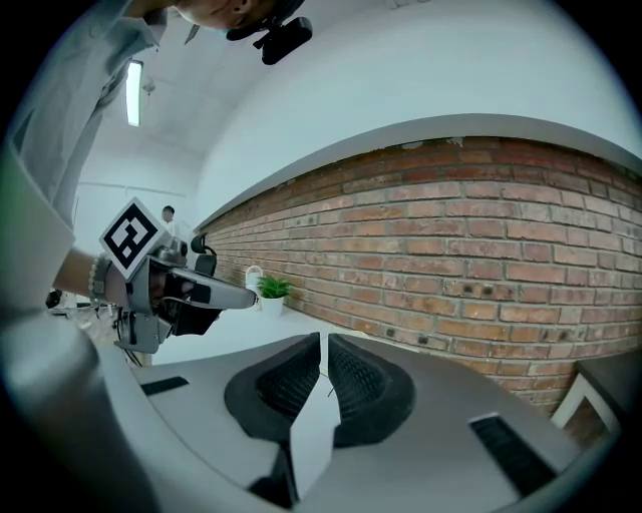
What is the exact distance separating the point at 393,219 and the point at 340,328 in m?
0.472

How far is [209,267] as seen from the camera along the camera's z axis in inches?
41.28

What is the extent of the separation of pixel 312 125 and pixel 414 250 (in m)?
0.646

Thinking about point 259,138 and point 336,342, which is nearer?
point 336,342

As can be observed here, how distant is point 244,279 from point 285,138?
1.056m

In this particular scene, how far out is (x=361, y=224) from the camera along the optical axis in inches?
22.23

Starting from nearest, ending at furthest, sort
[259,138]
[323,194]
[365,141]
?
[365,141] → [323,194] → [259,138]

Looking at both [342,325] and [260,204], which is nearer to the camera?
[342,325]

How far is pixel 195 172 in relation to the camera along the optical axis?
2.563 metres

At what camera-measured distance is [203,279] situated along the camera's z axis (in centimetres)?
13.4

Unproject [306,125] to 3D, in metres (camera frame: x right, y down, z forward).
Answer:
(-0.073, -0.585, 0.553)

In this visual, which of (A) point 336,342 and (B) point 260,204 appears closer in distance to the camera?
(A) point 336,342

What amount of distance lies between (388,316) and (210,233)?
2.527 meters

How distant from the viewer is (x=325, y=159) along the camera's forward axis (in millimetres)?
577

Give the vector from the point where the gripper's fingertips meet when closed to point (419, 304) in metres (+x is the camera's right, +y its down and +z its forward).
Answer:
(0.316, 0.099, 0.318)

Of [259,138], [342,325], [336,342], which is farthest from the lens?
[259,138]

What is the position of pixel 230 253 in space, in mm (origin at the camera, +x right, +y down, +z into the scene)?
(-939, -24, 1402)

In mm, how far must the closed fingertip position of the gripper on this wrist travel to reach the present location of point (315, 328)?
555

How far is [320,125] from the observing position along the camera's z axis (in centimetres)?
50.5

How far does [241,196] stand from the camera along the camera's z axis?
1004mm

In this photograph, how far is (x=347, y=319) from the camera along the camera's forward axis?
0.580 m

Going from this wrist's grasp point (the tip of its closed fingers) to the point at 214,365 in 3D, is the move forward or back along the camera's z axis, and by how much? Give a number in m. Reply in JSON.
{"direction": "back", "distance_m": 0.055}

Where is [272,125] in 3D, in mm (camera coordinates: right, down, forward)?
(-304, -790, 724)

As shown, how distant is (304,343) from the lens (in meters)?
0.089

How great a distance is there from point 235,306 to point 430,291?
50.6 cm

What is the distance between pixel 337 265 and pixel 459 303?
45.3 cm

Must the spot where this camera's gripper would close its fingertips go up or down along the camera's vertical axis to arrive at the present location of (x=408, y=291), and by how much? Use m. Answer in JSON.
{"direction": "down", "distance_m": 0.060}
